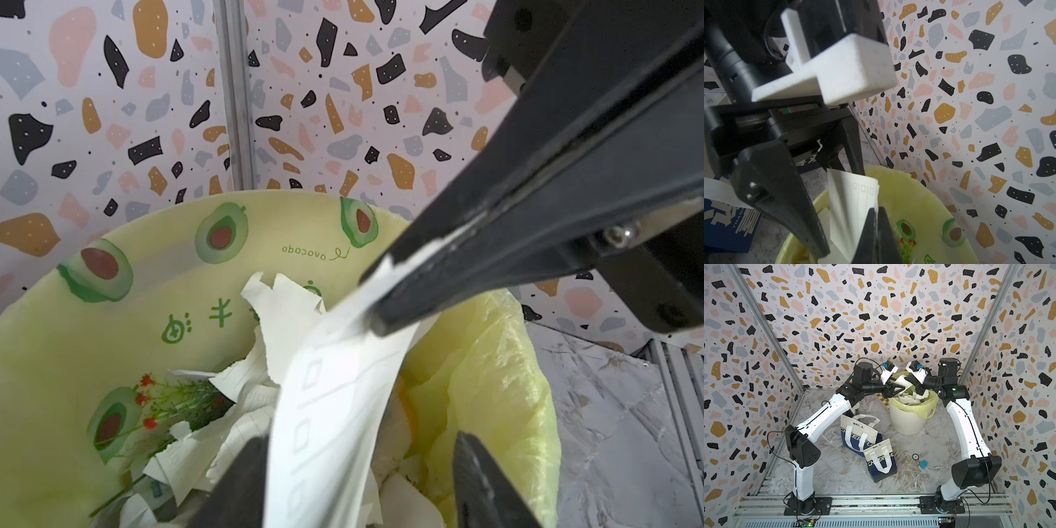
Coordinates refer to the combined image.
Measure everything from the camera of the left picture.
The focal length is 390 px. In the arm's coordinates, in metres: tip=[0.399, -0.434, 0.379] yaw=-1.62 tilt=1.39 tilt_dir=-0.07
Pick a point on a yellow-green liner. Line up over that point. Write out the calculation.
Yellow-green liner: pixel (26, 354)
Going straight down, the gripper lands at: (362, 476)
Error right in the image ≈ -0.165 m
Error up in the image ≈ 0.076 m
Image right, in the arm's axes = (cos(yaw), sin(yaw)) = (cos(-1.62), sin(-1.62)) = (-0.049, -0.999)
Image up, in the arm's axes = (-sin(yaw), cos(yaw)) = (0.999, -0.049)
Move = error right * image right + error up * image up = -0.165 * (-0.049, -0.999) + 0.076 * (0.999, -0.049) = (0.084, 0.161) m
Target = tip + move = (0.399, -0.434) + (0.084, 0.161) = (0.483, -0.273) m
Length of the move = sqrt(0.084^2 + 0.161^2) = 0.182 m
Lined up already (within 0.02 m)? 0.182 >= 0.02, so no
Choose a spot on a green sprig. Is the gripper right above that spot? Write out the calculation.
Green sprig: pixel (176, 403)
Going straight down, the gripper lands at: (362, 476)
Error right in the image ≈ -0.120 m
Error up in the image ≈ 0.107 m
Image right, in the arm's axes = (cos(yaw), sin(yaw)) = (cos(-1.62), sin(-1.62)) = (-0.049, -0.999)
Image up, in the arm's axes = (-sin(yaw), cos(yaw)) = (0.999, -0.049)
Move = error right * image right + error up * image up = -0.120 * (-0.049, -0.999) + 0.107 * (0.999, -0.049) = (0.113, 0.115) m
Target = tip + move = (0.399, -0.434) + (0.113, 0.115) = (0.512, -0.319) m
Length of the move = sqrt(0.113^2 + 0.115^2) = 0.161 m
Lined up (within 0.02 m)? 0.161 >= 0.02, so no
